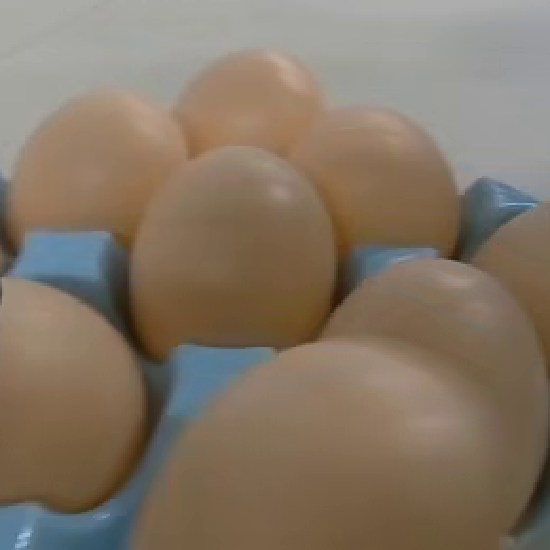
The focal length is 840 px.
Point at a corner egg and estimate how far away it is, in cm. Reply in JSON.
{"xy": [235, 246], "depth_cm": 15.6}
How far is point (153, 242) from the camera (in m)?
0.16
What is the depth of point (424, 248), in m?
0.18
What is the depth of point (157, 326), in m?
0.16
